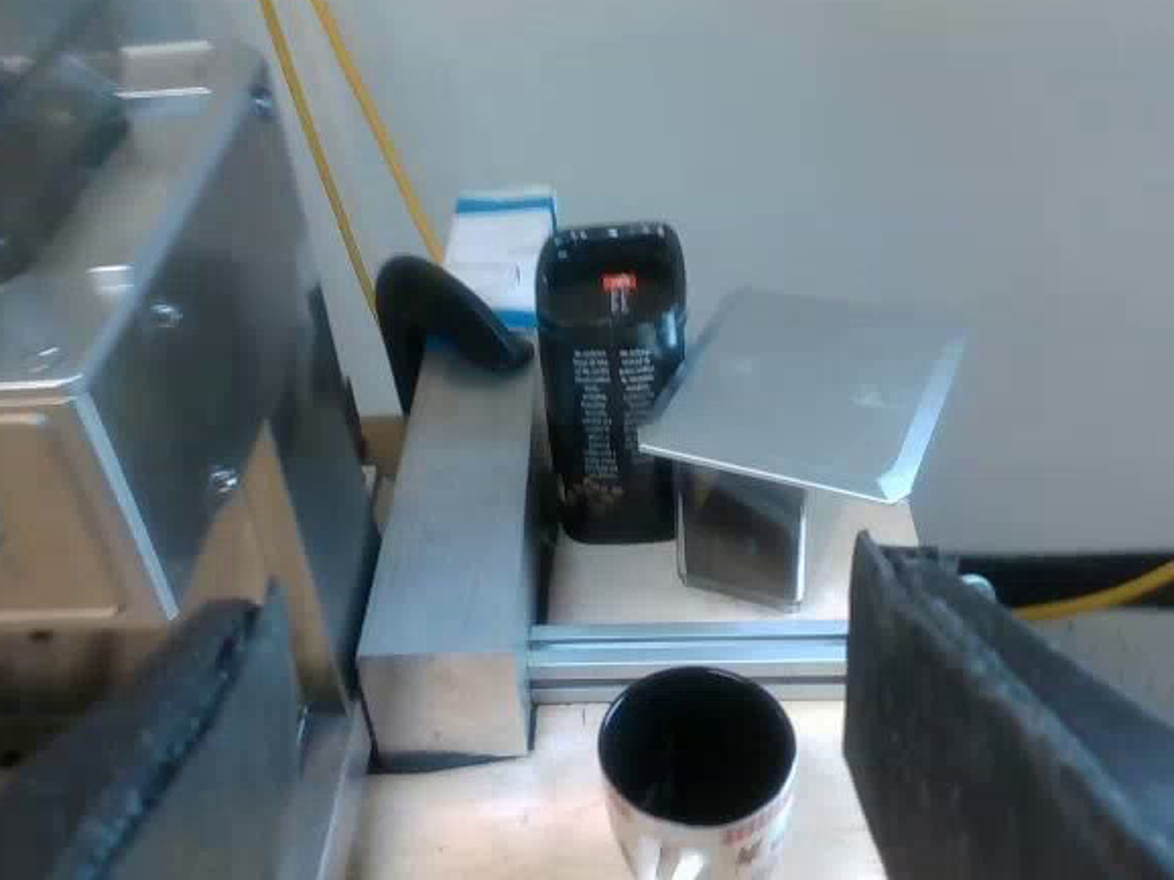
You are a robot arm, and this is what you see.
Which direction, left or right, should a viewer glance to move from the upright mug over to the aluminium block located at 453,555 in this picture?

left

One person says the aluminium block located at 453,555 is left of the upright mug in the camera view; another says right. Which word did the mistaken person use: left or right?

right

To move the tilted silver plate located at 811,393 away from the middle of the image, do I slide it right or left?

right

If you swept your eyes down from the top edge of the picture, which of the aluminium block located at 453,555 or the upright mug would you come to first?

the aluminium block

